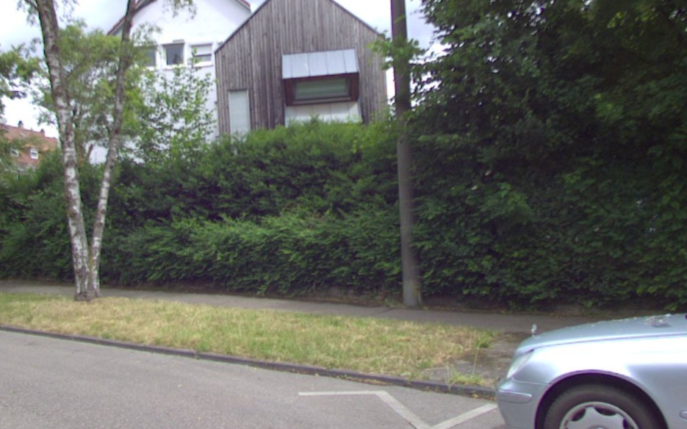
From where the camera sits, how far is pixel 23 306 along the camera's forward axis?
1312 centimetres

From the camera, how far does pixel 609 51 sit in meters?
11.4

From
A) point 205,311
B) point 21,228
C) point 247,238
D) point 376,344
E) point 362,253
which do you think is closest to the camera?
point 376,344

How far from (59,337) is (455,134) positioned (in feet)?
22.2

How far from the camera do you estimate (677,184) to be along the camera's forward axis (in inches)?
414

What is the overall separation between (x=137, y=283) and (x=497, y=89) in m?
9.87

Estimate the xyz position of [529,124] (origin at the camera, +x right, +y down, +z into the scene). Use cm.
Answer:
(254, -121, 1081)

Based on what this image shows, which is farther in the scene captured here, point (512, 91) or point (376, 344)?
point (512, 91)

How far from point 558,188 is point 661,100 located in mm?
1950

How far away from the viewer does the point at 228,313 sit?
11.3 meters

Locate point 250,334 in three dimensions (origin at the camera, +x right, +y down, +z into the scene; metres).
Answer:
(-1.22, 1.54, 9.56)

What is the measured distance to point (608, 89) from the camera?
10.2m

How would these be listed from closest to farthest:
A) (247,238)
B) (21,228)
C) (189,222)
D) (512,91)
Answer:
1. (512,91)
2. (247,238)
3. (189,222)
4. (21,228)

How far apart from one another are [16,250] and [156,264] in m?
5.87

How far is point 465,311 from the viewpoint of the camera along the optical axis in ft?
39.8

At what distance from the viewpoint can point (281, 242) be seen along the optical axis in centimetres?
1437

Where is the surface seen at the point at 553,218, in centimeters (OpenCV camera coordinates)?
(303, 7, 1141)

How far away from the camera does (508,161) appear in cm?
1191

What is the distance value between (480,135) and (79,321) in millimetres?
6969

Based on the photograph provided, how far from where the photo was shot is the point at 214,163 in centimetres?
1604

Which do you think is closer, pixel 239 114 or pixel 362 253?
pixel 362 253

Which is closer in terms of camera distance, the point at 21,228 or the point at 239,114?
the point at 21,228

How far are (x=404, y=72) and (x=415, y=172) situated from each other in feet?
5.40
